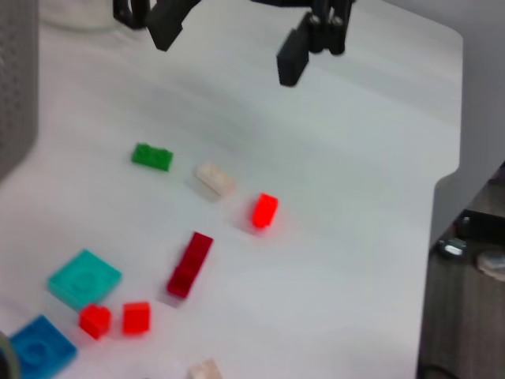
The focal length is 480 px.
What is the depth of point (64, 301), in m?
0.296
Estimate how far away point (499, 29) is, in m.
0.790
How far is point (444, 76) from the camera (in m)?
0.665
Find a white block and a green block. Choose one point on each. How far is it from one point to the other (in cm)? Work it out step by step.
White block: at (209, 173), depth ~ 40.9 cm
Green block: at (158, 158), depth ~ 39.7 cm
Difference across the image ~ 4.2 cm
Depth difference = 40.9 - 39.7 = 1.2 cm
Total distance = sqrt(difference across the image**2 + depth difference**2) = sqrt(4.2**2 + 1.2**2) = 4.4 cm
